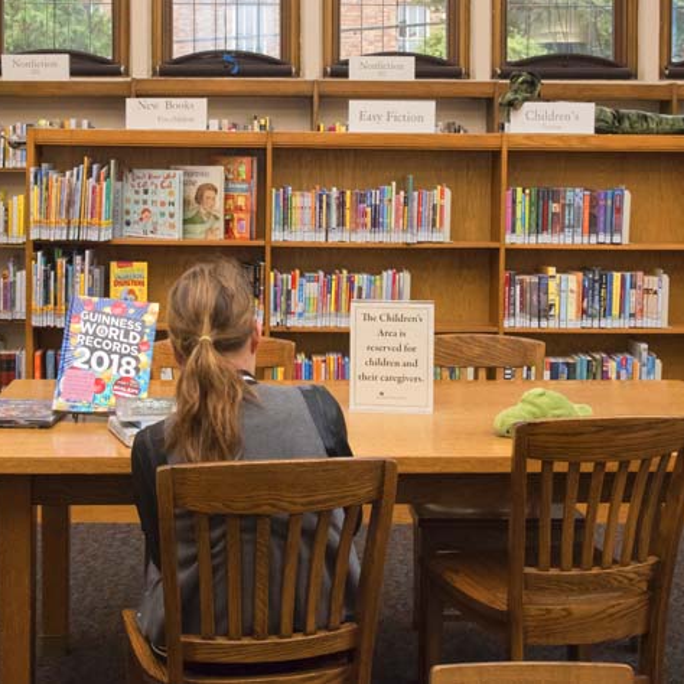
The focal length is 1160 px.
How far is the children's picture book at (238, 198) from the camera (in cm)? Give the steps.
Opposite edges: (237, 155), (243, 240)
Physical size ≈ 36.7 cm
Size in the image = √((243 − 237)² + (240 − 155)²) = 85 px
Depth = focal length × physical size ÷ size in the image = 1160 × 36.7 ÷ 85 = 500.8 cm
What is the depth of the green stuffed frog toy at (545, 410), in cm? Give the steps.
Opposite edges: (493, 431), (589, 406)
Physical size ≈ 22.9 cm
Size in the image = √((589 − 493)² + (431 − 406)²) = 99 px
Depth = focal length × physical size ÷ size in the image = 1160 × 22.9 ÷ 99 = 268.3 cm
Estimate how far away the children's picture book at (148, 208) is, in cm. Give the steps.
Opposite edges: (152, 168), (152, 238)
Physical size ≈ 29.7 cm
Size in the image = 238 − 168 = 70 px
Depth = focal length × physical size ÷ size in the image = 1160 × 29.7 ÷ 70 = 492.2 cm
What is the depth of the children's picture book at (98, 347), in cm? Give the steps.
Opposite edges: (112, 298), (98, 413)
Physical size ≈ 29.3 cm
Size in the image = √((112 − 98)² + (413 − 298)²) = 116 px
Depth = focal length × physical size ÷ size in the image = 1160 × 29.3 ÷ 116 = 293.0 cm
